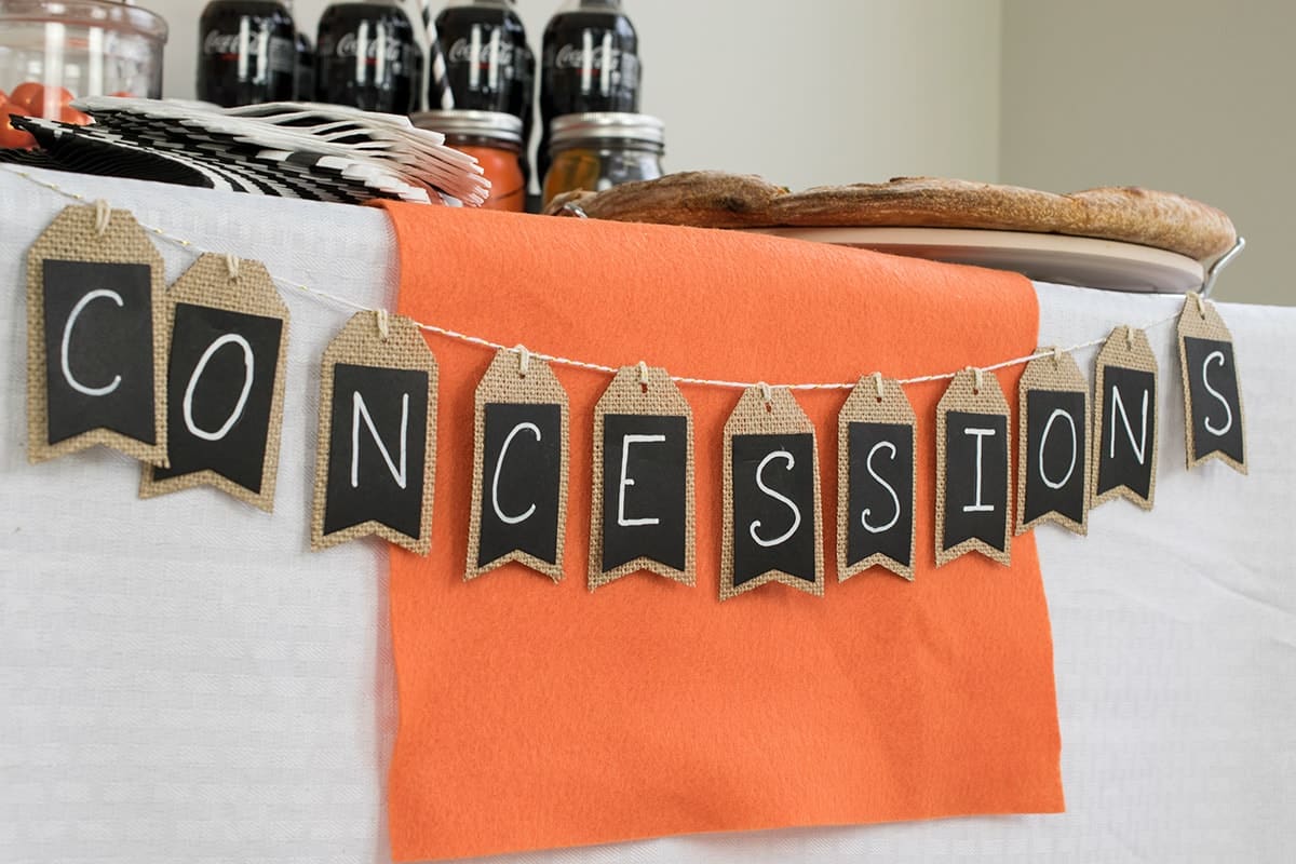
Let me know whether the black chalkboard letter tag at (95, 338) exceeds 100 millimeters in width. (yes/no)
Answer:
no
Roughly how long would you say the jar lid at (607, 127) is?
Answer:
about 78 millimeters
what length is the bread crust at (925, 207)
Answer:
about 351 millimeters
What would a ruler say the black chalkboard letter tag at (95, 338) is, lengthwise?
Answer:
about 97 millimeters
Farther one, the bread crust at (925, 207) or the jar lid at (607, 127)?
Answer:
the jar lid
